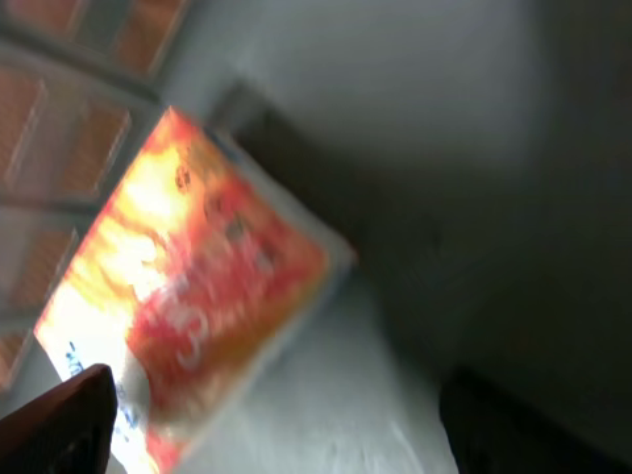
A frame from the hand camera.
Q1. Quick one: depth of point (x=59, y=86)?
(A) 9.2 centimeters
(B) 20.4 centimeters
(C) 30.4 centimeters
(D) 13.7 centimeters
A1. (A) 9.2 centimeters

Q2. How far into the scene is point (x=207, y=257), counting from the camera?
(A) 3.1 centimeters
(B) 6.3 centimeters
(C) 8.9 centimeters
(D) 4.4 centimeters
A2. (C) 8.9 centimeters

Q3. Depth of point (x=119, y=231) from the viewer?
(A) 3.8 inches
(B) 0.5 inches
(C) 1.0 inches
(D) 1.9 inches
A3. (A) 3.8 inches

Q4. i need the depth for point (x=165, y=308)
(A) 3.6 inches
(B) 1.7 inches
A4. (A) 3.6 inches

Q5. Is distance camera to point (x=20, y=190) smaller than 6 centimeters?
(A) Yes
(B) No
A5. (B) No

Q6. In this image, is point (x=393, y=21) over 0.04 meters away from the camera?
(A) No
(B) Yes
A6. (B) Yes

